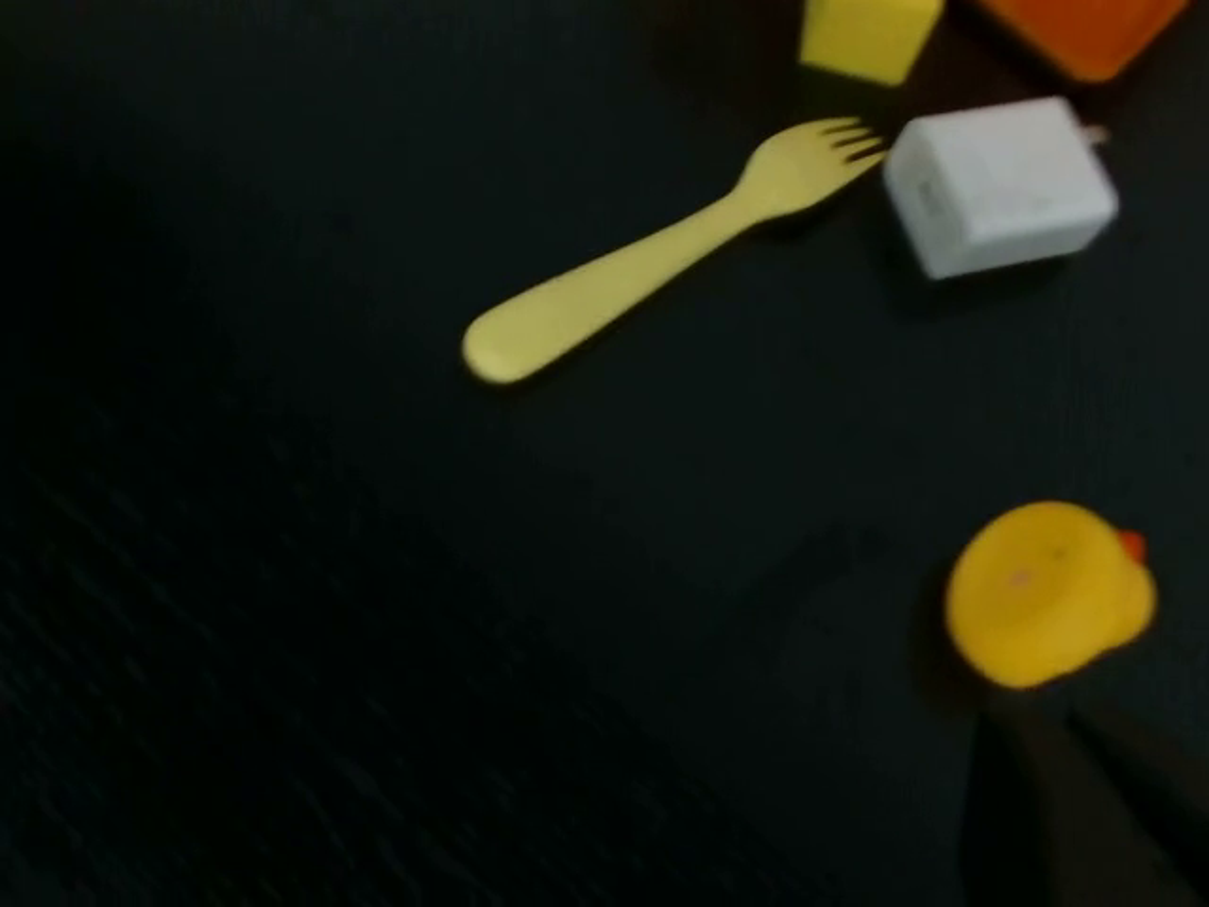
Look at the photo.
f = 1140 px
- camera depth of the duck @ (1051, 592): 11.8 in.
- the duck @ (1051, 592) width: 2.0 in.
